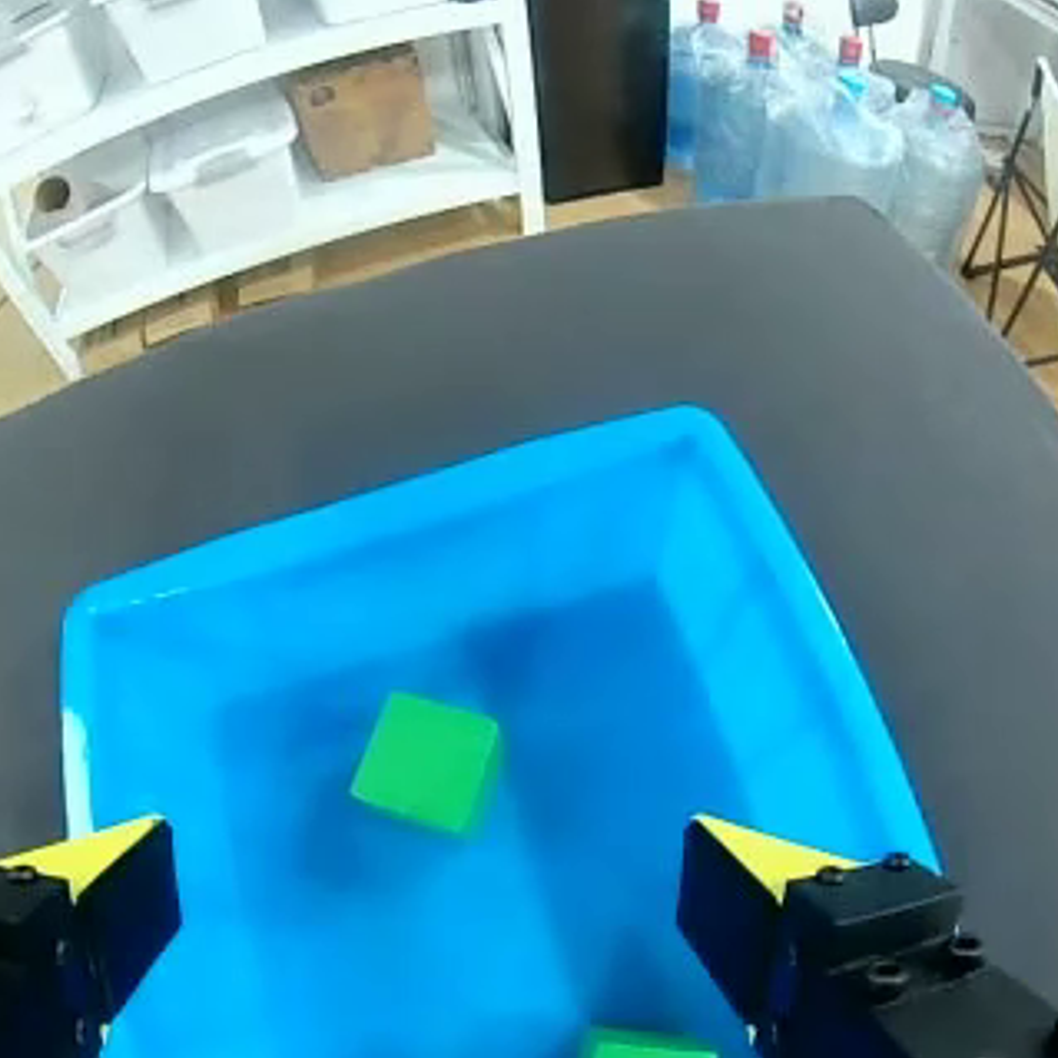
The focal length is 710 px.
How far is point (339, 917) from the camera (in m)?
0.180
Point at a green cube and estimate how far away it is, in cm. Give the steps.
Location: (426, 771)
Edges: (369, 742), (489, 782)
Apparent size = √((489 − 369)² + (782 − 742)²) = 126 px
Physical size ≈ 3.1 cm
Distance from the camera = focal length × physical size / apparent size = 710 × 3.1 / 126 = 17.5 cm
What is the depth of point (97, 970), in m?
0.082
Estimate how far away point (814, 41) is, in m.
1.106
